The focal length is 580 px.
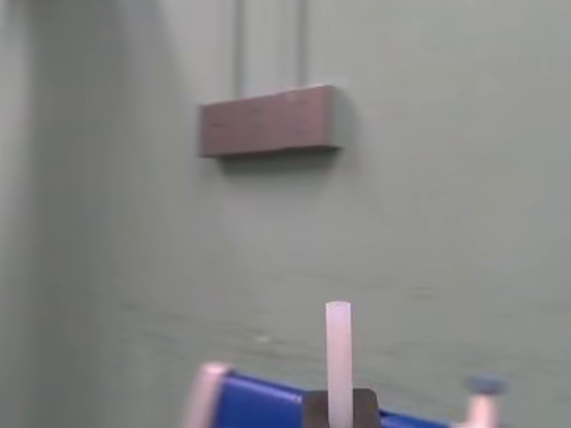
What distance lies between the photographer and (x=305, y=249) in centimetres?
85.9

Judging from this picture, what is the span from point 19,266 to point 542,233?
1.201m

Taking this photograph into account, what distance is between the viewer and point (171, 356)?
104.3 cm

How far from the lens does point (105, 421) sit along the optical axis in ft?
3.822

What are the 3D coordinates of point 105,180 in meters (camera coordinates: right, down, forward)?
(-0.367, -0.069, 1.191)

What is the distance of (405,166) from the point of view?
2.492 feet

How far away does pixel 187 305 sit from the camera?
1021 mm

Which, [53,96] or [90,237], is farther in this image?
[53,96]

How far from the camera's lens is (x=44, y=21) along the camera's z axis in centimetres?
137.1

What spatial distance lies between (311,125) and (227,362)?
0.414 metres

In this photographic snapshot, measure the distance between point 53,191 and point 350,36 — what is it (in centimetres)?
81.6

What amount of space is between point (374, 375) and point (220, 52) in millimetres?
585

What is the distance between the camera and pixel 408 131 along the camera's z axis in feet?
2.487

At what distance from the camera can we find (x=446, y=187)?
2.369ft

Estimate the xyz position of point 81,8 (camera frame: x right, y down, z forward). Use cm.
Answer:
(-44.6, -45.2, 127.0)

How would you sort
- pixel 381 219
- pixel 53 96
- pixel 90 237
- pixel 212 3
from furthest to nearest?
pixel 53 96, pixel 90 237, pixel 212 3, pixel 381 219

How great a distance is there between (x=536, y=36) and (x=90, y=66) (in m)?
0.924

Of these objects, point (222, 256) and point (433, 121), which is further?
point (222, 256)

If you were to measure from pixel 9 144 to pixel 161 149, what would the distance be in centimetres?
59.7

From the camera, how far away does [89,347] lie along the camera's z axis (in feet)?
3.973

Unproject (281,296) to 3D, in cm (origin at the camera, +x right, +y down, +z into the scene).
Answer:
(-0.5, 12.5, 88.5)

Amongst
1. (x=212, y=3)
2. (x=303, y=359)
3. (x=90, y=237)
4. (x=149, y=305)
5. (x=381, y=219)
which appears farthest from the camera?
(x=90, y=237)
